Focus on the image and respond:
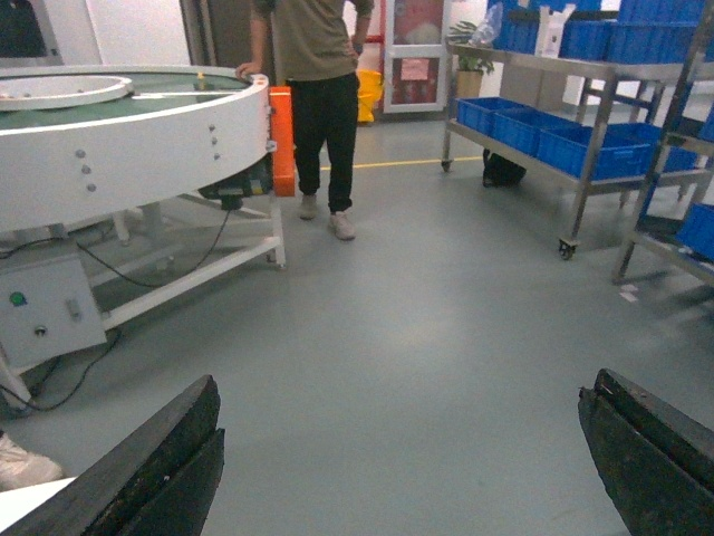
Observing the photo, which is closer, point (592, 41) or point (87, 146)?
point (87, 146)

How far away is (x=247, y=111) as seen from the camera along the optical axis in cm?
151.4

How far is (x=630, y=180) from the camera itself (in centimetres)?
216.0

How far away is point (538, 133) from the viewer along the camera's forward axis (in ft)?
7.80

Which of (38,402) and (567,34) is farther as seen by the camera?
(567,34)

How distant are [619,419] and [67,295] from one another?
1.52m

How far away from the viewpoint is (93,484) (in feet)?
0.22

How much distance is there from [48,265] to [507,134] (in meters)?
2.35

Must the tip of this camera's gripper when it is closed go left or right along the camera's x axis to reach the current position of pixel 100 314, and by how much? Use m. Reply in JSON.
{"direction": "left", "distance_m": 0.891}

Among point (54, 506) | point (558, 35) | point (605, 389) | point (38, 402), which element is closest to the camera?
point (54, 506)

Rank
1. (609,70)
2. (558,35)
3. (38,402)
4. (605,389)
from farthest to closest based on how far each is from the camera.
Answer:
(558,35), (609,70), (38,402), (605,389)

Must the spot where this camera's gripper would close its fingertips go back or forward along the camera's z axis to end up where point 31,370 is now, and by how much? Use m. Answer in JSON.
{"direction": "forward", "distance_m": 1.413}

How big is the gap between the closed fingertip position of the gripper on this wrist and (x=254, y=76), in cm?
212.5

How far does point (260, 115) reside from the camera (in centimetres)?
161.6

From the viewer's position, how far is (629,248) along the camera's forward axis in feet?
6.45

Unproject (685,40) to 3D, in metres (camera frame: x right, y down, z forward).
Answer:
(1.337, -1.010, 1.883)

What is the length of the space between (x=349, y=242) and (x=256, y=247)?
569 mm

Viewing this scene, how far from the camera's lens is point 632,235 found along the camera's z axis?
1925 millimetres

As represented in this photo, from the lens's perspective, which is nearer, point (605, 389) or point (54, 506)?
point (54, 506)

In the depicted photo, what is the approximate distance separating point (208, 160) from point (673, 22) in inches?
77.46

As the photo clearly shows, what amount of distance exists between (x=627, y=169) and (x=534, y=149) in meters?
0.48

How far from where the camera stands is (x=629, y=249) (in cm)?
197.0

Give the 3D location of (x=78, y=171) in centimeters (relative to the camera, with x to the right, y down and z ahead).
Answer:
(-72.2, -27.4, 112.3)

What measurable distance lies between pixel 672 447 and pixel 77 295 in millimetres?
1533

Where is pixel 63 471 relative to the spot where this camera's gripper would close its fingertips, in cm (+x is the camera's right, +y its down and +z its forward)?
(-82.1, 48.9, 110.1)

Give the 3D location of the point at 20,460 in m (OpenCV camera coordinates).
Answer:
(-0.859, 0.447, 1.116)

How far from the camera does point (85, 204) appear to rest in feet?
3.80
